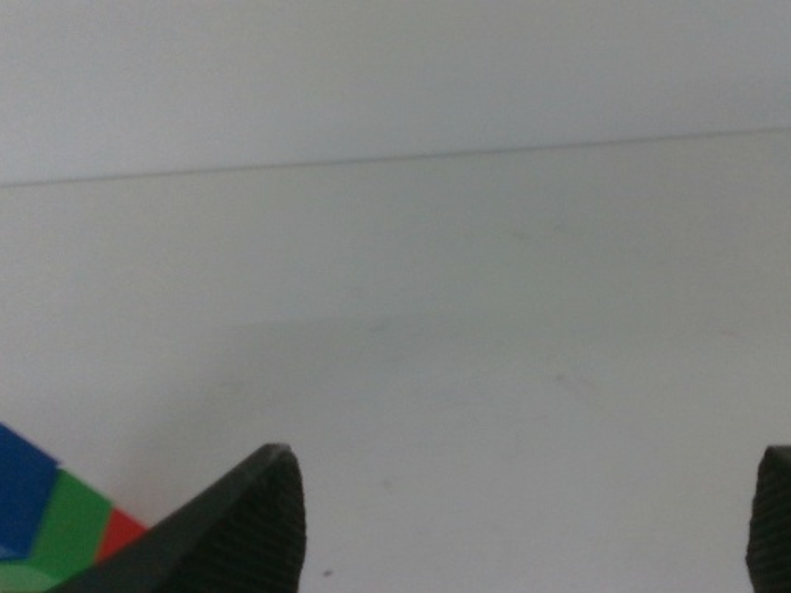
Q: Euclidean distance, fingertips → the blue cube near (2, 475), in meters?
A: 0.333 m.
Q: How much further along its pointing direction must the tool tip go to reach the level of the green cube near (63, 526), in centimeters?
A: 21.8 cm.
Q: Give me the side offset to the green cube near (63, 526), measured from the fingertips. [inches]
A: 8.9 in to the left.
